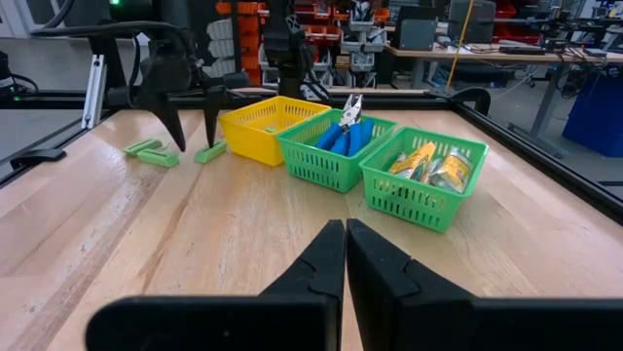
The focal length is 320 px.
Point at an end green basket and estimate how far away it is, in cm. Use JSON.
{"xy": [422, 204], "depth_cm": 32.0}
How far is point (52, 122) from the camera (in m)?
0.593
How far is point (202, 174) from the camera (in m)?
0.429
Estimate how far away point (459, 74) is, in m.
2.646
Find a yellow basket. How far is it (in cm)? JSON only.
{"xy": [245, 137], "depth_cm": 44.8}
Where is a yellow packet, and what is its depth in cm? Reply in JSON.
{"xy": [410, 167], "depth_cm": 34.7}
